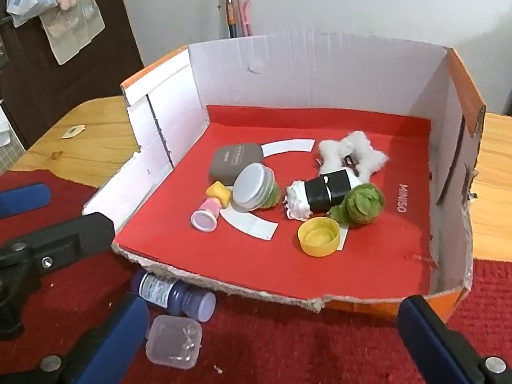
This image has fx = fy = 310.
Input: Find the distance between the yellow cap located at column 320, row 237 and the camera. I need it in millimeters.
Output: 226mm.
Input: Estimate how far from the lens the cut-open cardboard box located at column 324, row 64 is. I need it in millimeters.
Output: The depth is 281mm.
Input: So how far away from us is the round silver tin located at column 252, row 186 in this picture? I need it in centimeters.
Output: Its depth is about 24.8cm.
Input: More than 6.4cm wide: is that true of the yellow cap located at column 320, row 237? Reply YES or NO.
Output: NO.
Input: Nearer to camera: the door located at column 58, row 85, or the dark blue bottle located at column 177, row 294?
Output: Should be the dark blue bottle.
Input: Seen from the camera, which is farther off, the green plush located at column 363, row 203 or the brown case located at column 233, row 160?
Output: The brown case is the more distant one.
